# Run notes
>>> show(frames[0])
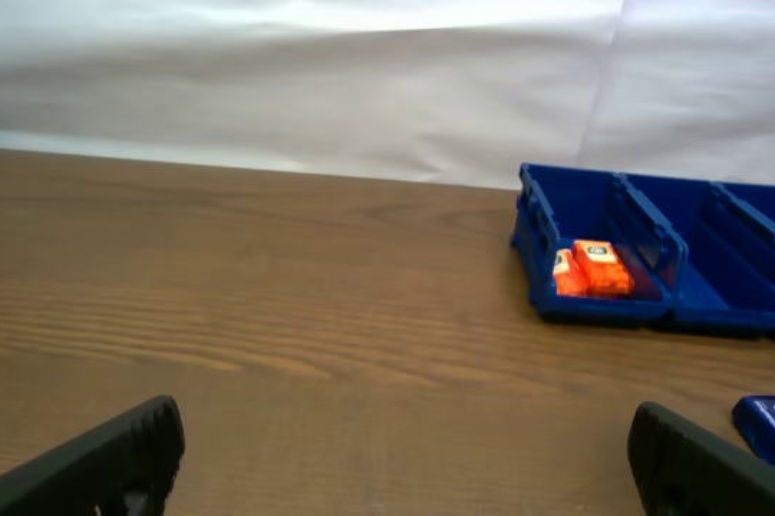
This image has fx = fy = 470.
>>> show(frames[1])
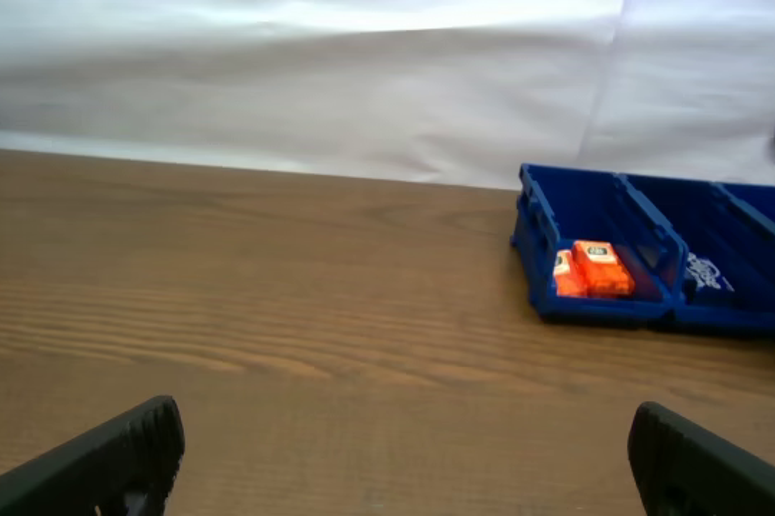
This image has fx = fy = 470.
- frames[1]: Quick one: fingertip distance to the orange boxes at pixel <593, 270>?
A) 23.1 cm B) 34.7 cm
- B) 34.7 cm
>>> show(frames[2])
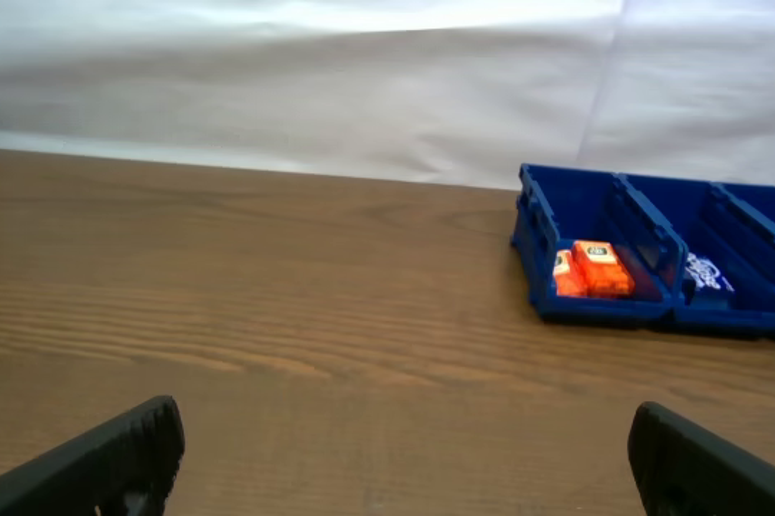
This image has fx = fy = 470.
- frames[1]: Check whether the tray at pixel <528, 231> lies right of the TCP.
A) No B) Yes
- B) Yes
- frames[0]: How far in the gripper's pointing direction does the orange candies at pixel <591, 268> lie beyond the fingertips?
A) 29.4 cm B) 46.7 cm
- A) 29.4 cm
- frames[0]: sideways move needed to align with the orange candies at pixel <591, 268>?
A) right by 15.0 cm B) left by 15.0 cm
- A) right by 15.0 cm
